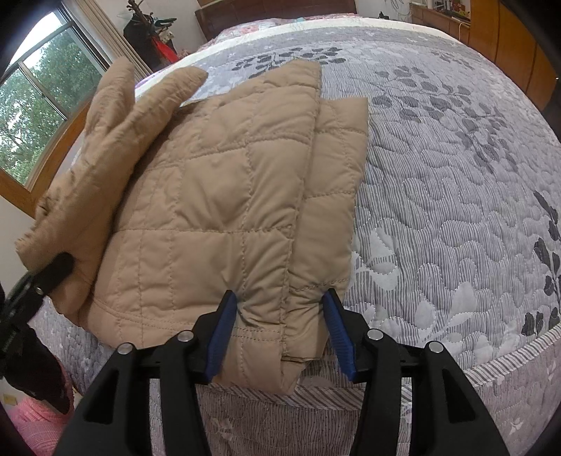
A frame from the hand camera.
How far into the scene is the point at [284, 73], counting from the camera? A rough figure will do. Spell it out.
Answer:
six inches
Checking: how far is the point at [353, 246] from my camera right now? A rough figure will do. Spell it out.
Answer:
five inches
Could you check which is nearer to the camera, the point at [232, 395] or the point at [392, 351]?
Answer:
the point at [392, 351]
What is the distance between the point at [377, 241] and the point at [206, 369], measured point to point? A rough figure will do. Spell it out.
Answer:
five inches
